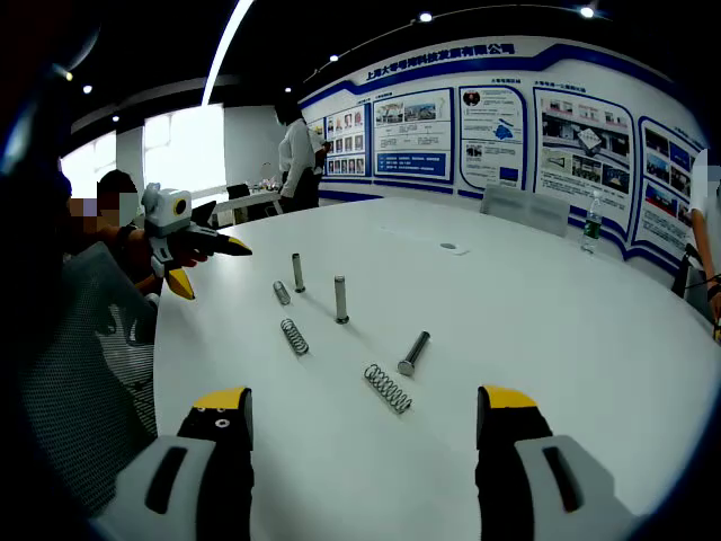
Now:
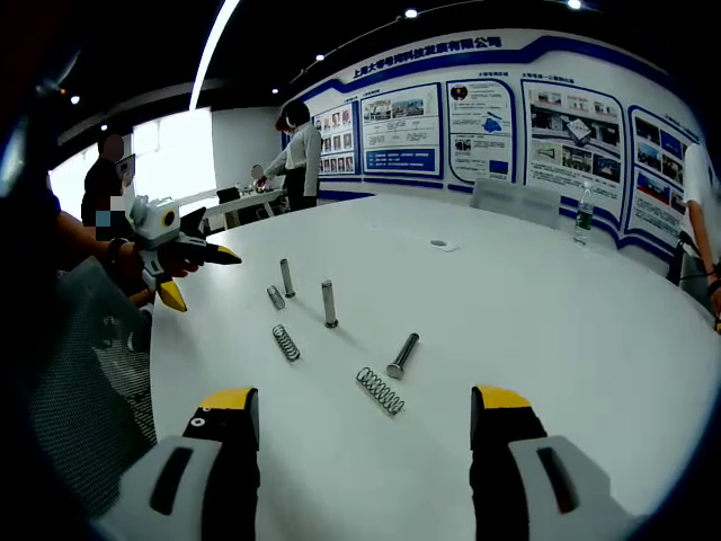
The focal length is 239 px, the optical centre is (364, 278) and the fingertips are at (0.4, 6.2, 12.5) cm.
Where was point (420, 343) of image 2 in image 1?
[430, 342]
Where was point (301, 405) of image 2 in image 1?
[307, 400]
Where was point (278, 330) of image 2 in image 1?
[287, 324]
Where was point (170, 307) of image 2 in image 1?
[178, 294]
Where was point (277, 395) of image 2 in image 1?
[282, 389]
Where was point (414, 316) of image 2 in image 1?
[423, 315]
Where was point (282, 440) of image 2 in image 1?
[281, 438]
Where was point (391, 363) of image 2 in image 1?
[403, 360]
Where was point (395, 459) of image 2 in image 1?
[401, 457]
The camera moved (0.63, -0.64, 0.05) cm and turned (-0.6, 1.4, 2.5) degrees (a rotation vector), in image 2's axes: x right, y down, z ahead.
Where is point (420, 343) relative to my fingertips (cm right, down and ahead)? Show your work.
Same point in image 1: (430, 342)
Lens distortion: small
With the camera's turn undone = (430, 342) rotated by (0.6, -1.4, -2.5) degrees = (426, 336)
Parallax in y = 336 - 343 = -7 px, too small to triangulate
Depth ≈ 25.1 cm
Right of the camera ≈ 6.1 cm
Down from the camera ≈ 7.1 cm
From the fingertips = (right, down, depth) - fingertips = (6.1, 7.1, 25.1) - (0.4, 6.2, 12.5) = (5.7, 0.9, 12.6) cm
Would the fingertips close on that exact spot? no
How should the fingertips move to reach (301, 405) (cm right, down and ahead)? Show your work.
Same point in image 1: (307, 400)
Lens distortion: too large to triangulate
Depth ≈ 18.3 cm
Right of the camera ≈ -5.6 cm
Down from the camera ≈ 11.1 cm
From the fingertips = (right, down, depth) - fingertips = (-5.6, 11.1, 18.3) - (0.4, 6.2, 12.5) = (-6.0, 4.9, 5.8) cm
Would the fingertips close on that exact spot? no
